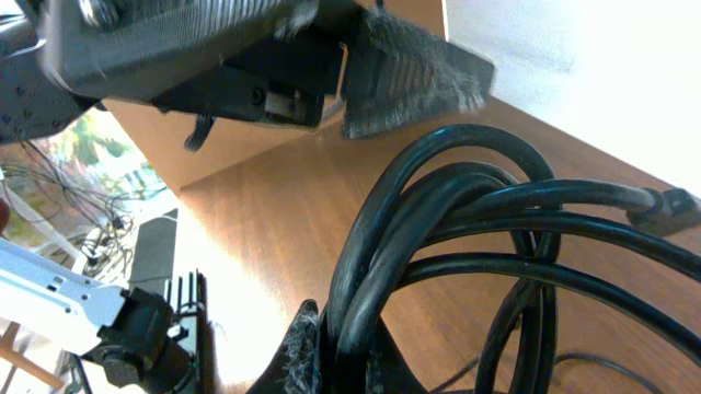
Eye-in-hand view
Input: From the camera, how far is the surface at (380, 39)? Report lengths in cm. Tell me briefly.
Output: Approximately 16.5 cm.
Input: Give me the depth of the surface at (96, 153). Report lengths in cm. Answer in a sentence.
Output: It's 237.1 cm away.
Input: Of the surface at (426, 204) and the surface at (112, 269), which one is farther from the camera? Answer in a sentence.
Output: It would be the surface at (112, 269).
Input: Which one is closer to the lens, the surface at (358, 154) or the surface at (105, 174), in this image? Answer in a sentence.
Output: The surface at (358, 154) is closest.
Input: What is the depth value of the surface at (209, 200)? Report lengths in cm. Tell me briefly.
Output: Roughly 85.0 cm.
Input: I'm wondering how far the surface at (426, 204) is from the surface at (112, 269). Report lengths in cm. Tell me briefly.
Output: Straight line: 260.7 cm.
